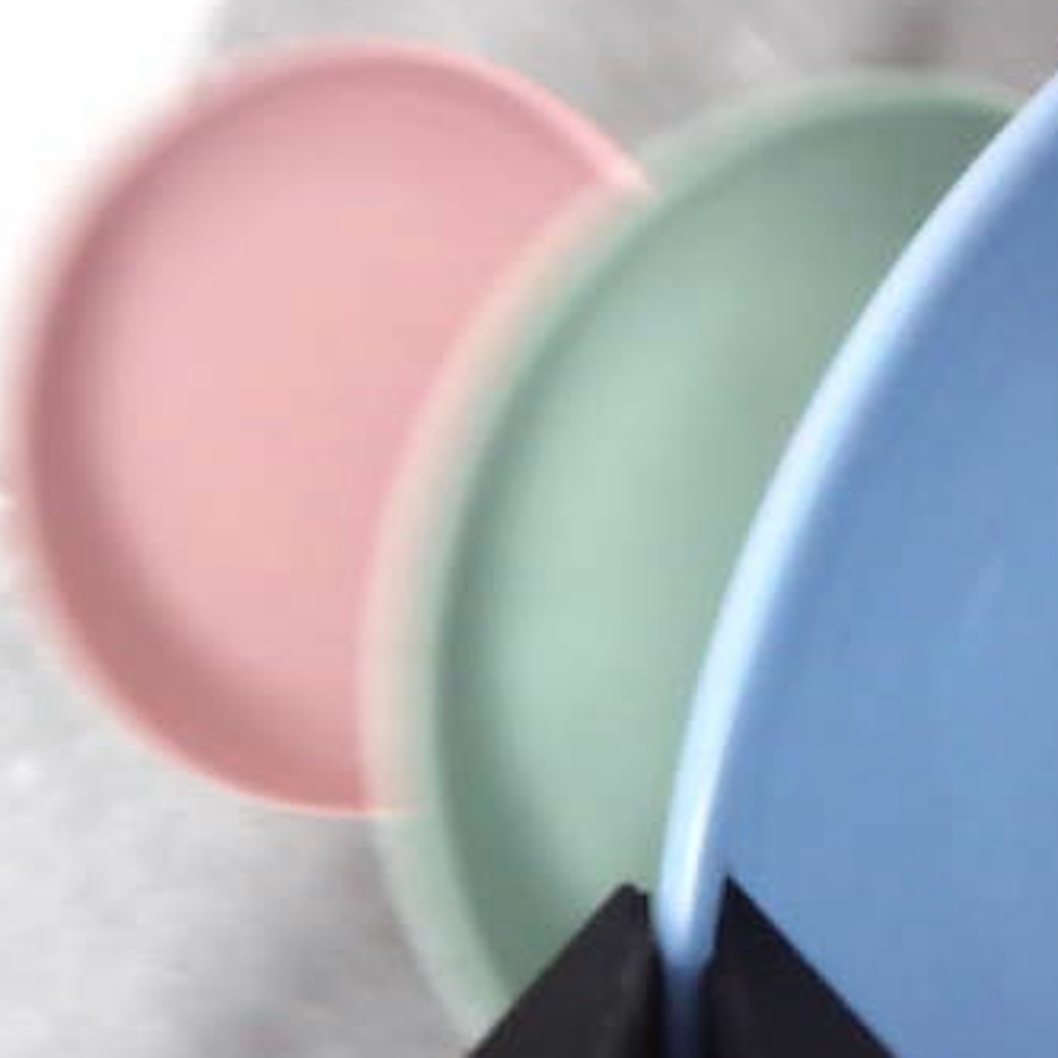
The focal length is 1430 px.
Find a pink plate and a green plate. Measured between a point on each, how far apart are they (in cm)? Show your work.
Pink plate: at (259, 297), depth ≈ 36.6 cm
Green plate: at (600, 479), depth ≈ 24.3 cm
Gap across the image ≈ 10.8 cm
Depth gap = 36.6 - 24.3 = 12.3 cm
Distance = √(gap across the image² + depth gap²) = √(10.8² + 12.3²) = 16.4 cm
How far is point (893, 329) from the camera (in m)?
0.116
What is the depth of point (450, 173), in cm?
37.4
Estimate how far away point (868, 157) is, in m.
0.236
